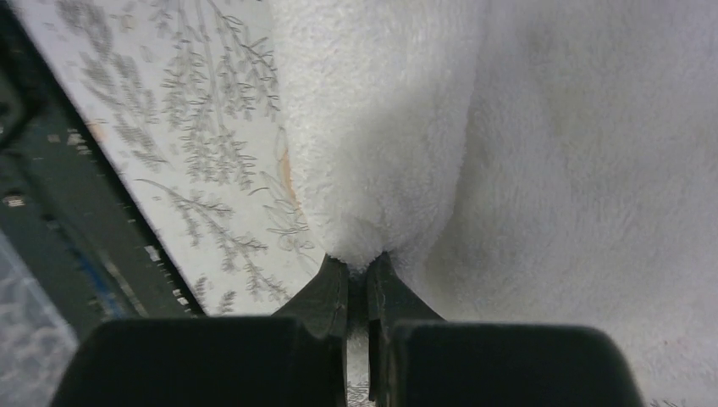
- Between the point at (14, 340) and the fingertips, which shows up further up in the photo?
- the fingertips
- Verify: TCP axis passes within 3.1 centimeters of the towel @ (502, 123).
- no
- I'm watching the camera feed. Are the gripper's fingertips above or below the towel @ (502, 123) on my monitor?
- below
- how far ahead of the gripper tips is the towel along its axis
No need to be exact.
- 3 centimeters
